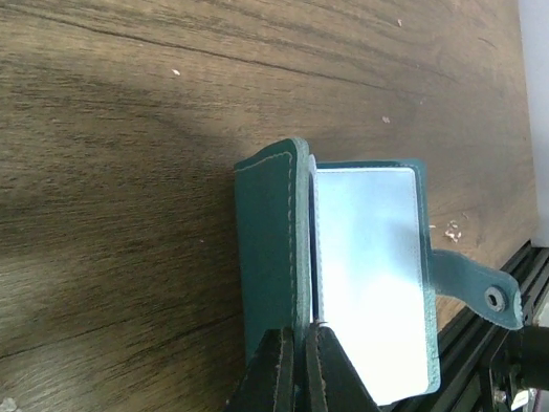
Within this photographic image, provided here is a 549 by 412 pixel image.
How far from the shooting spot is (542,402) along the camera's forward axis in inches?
17.67

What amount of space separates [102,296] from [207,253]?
0.128ft

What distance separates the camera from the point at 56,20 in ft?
0.376

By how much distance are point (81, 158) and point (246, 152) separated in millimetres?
64

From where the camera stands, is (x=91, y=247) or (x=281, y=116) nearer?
(x=91, y=247)

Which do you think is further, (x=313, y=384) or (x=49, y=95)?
(x=49, y=95)

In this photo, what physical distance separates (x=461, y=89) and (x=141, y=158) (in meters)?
0.333

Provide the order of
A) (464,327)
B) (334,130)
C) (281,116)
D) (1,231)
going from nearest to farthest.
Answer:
(1,231) → (281,116) → (334,130) → (464,327)

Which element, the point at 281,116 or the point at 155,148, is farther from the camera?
the point at 281,116

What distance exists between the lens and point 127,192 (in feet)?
0.416

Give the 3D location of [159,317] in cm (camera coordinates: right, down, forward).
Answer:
(-3.6, 3.5, 13.3)

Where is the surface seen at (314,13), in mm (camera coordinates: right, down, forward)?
(20, -97, 205)

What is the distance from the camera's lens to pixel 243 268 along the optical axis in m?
0.145

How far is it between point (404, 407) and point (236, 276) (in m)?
0.174

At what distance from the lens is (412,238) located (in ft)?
0.549

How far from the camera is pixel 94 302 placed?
118mm

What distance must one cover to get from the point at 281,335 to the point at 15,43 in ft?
0.323

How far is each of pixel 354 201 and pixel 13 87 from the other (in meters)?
0.113

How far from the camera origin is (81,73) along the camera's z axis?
0.119m

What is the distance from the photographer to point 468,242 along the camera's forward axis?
1.179 ft

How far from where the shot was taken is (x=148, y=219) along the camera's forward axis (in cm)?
13.1

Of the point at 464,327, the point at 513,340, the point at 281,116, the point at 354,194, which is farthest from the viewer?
the point at 513,340

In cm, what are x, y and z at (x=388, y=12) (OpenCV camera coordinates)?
(7.5, -12.9, 26.6)
